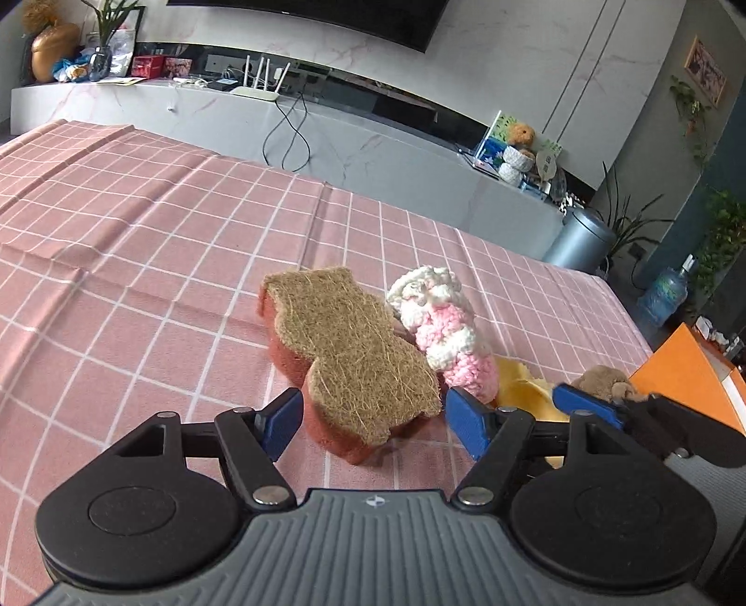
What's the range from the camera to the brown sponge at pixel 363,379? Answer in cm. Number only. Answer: 17.9
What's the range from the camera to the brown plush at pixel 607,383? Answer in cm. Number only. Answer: 23.5
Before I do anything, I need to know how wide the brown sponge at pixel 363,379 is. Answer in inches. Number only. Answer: 2.8
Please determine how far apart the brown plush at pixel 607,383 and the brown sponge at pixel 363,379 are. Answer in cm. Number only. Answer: 20.5
